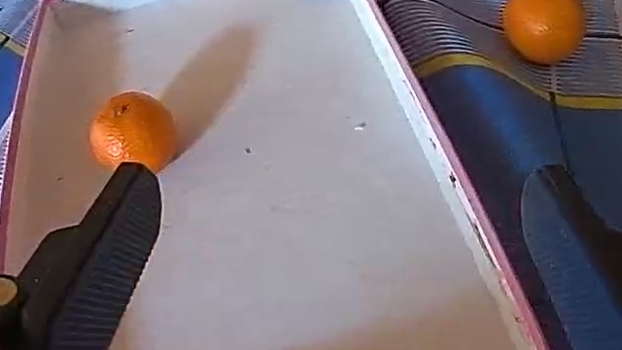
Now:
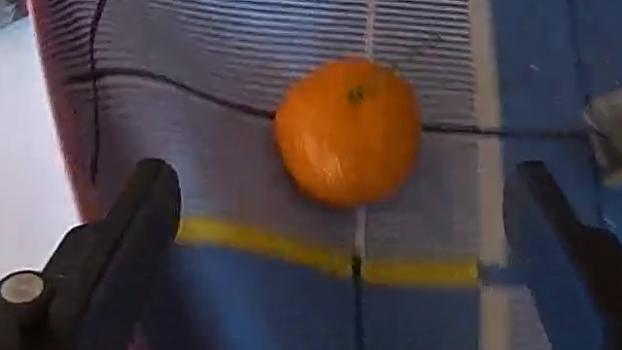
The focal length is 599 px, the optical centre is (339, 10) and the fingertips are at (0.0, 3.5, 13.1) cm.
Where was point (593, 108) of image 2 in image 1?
out of view
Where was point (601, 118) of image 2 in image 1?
out of view
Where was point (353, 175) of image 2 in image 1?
[550, 30]
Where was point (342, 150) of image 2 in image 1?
[543, 16]
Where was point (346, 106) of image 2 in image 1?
out of view
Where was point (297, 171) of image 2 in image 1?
[517, 39]
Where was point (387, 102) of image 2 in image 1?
out of view
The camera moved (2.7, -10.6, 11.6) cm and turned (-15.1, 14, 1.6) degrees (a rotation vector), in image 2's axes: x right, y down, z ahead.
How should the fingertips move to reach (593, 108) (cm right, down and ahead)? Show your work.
In image 1: out of view, so can't triangulate
Depth by eye ≈ 17.3 cm
Right of the camera ≈ 7.9 cm
Down from the camera ≈ 3.0 cm
Offset = (right, down, depth) - fingertips = (7.9, 3.0, 17.3) - (0.0, 3.5, 13.1) = (7.9, -0.5, 4.2) cm
Would closing now pinch that exact spot? no
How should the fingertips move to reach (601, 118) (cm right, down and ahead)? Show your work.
In image 1: out of view, so can't triangulate
Depth by eye ≈ 16.9 cm
Right of the camera ≈ 8.0 cm
Down from the camera ≈ 3.3 cm
Offset = (right, down, depth) - fingertips = (8.0, 3.3, 16.9) - (0.0, 3.5, 13.1) = (8.0, -0.2, 3.8) cm
Would closing now pinch that exact spot? no
